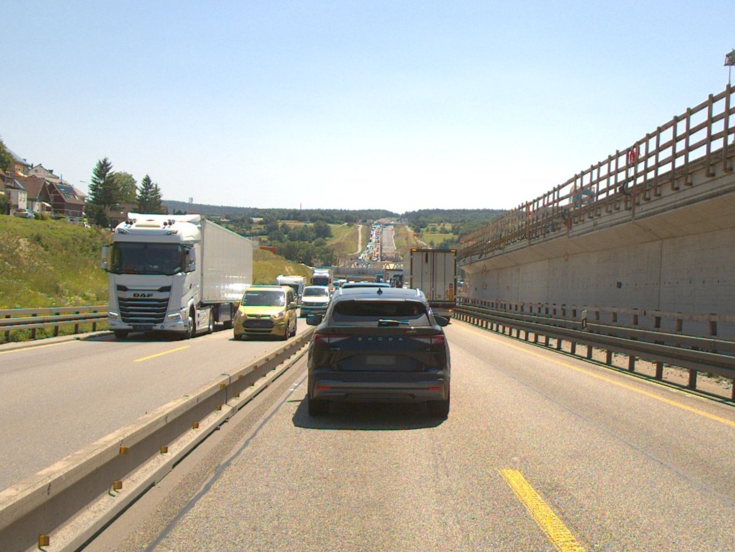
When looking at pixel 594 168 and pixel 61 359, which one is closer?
pixel 61 359

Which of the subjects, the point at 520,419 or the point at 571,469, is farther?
the point at 520,419

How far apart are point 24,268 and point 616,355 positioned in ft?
174

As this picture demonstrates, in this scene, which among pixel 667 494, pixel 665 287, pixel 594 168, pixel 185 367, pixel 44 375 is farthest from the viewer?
pixel 594 168

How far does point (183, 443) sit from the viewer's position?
8.59m

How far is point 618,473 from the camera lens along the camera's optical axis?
7915mm

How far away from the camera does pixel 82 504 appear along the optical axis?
18.6ft

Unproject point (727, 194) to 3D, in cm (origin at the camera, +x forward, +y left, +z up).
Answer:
(2170, -867, 187)

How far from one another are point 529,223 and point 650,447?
40.5 metres

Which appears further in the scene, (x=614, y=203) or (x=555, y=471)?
(x=614, y=203)

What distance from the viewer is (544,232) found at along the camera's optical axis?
4414 cm

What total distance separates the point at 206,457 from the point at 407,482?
2.13 meters

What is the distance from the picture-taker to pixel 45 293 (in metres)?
55.7

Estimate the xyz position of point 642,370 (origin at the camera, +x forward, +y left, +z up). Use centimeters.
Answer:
(1985, -605, -198)

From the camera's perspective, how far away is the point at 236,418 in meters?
11.4

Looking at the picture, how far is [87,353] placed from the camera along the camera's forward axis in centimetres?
2261

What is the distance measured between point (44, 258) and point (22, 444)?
75.2 metres

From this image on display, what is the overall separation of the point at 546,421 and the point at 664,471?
333 cm

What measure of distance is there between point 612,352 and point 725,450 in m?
13.6

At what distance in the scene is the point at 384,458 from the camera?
28.1 feet

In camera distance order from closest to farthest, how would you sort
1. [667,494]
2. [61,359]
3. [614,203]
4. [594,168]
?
[667,494]
[61,359]
[614,203]
[594,168]

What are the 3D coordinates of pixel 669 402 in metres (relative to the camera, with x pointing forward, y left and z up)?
(13.49, -4.52, -1.81)

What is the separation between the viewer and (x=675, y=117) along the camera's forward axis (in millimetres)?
25285
